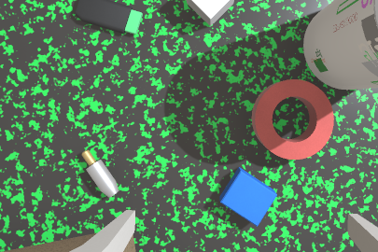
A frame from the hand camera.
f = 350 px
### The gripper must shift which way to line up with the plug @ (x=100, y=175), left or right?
left

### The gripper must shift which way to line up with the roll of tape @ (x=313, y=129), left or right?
right

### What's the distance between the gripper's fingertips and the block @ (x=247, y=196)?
9.7 centimetres

